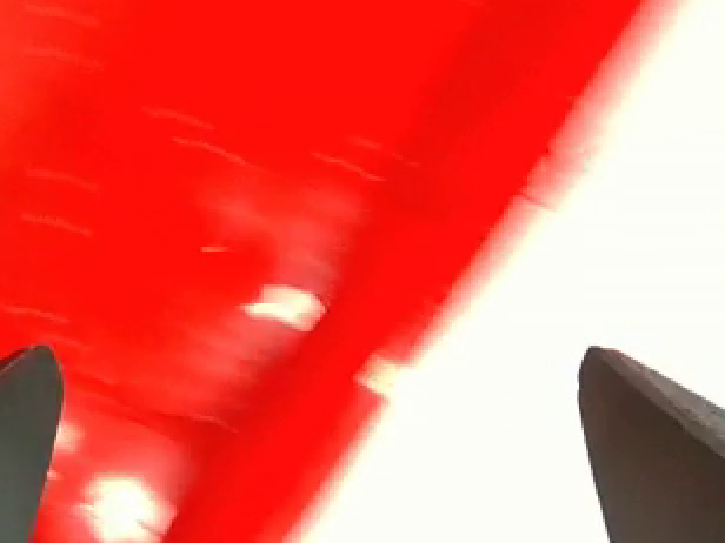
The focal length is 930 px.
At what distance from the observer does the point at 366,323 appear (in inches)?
11.73

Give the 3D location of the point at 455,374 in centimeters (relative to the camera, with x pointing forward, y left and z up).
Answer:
(36.2, -3.3, -4.1)

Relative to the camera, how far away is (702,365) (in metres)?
0.383

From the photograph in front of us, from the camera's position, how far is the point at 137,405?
32.7cm

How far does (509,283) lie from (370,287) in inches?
3.00

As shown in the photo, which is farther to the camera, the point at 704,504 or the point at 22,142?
the point at 22,142

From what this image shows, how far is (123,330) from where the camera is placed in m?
0.324

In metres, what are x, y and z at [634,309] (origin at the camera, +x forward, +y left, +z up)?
(0.375, -0.106, -0.016)

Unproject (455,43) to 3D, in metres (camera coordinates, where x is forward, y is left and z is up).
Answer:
(0.343, -0.032, 0.084)

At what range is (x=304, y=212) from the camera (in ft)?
1.101

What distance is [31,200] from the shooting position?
0.314m

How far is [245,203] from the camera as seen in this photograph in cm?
33.0

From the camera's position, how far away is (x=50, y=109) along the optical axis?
31.3 cm

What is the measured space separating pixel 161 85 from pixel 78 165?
4.0 centimetres

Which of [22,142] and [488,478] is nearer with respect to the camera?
[22,142]

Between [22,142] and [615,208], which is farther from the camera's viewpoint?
[615,208]

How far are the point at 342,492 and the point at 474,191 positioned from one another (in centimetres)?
13.4

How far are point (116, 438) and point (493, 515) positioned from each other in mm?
152

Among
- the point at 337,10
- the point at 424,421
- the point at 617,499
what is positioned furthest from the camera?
the point at 424,421

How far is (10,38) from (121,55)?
0.038m

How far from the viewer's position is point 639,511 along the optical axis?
4.86 inches

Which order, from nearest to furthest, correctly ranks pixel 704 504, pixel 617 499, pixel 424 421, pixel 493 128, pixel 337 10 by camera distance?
pixel 704 504 < pixel 617 499 < pixel 493 128 < pixel 337 10 < pixel 424 421
